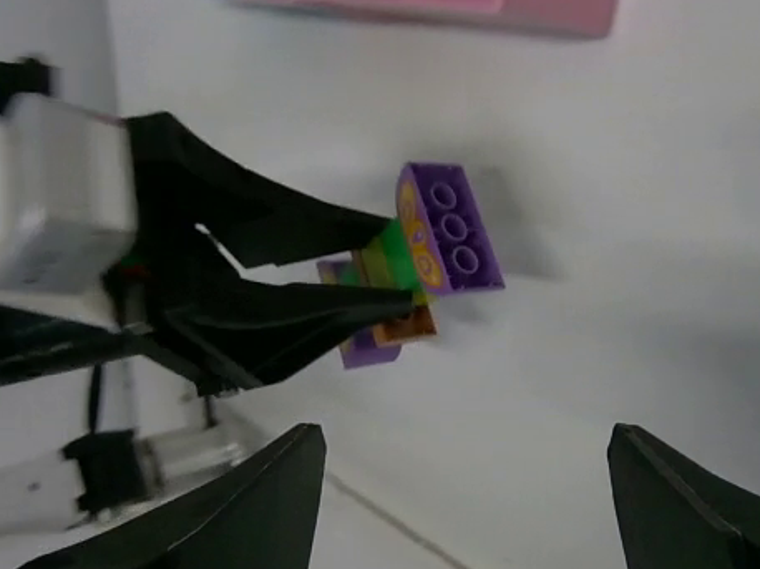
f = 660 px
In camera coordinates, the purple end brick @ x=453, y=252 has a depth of 28 cm.
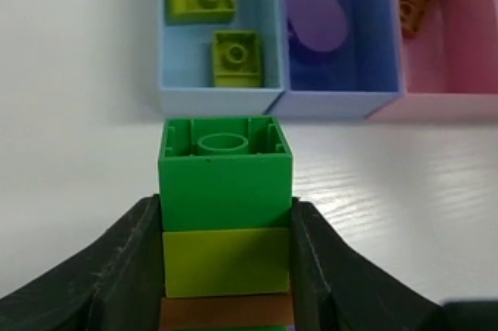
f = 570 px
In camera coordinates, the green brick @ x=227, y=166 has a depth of 13 cm.
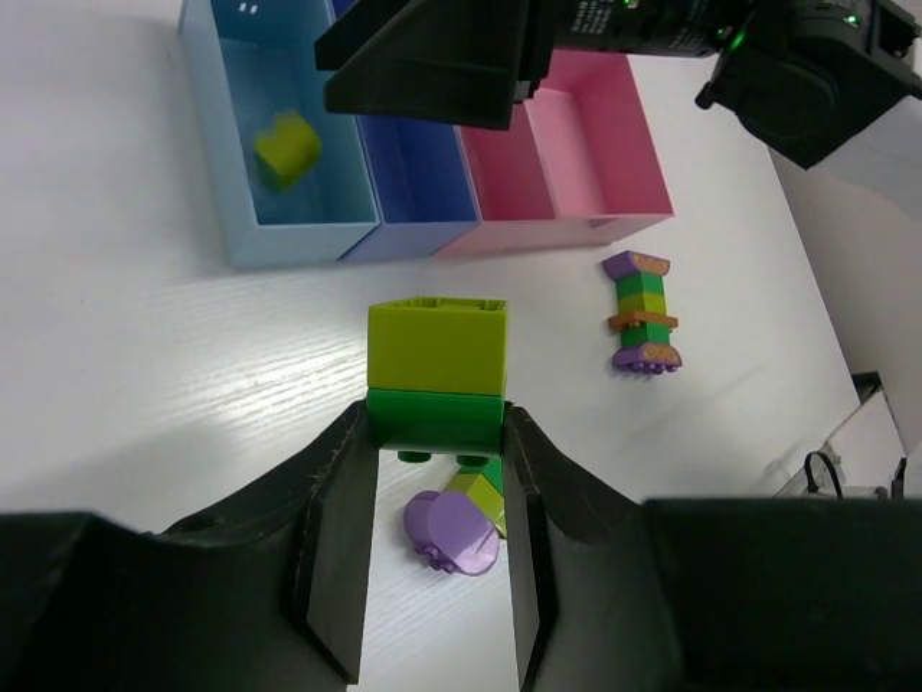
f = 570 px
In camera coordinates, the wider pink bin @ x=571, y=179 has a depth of 54 cm.
